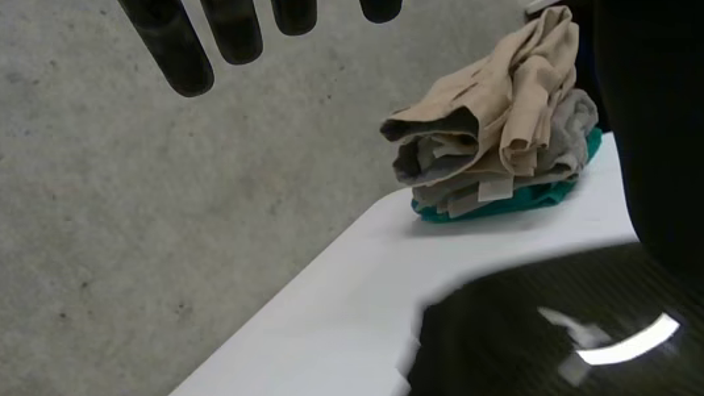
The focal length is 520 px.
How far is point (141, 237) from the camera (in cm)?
64.3
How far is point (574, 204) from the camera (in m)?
0.56
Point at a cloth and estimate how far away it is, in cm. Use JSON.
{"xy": [499, 101], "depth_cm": 50.9}
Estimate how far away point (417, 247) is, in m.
0.67
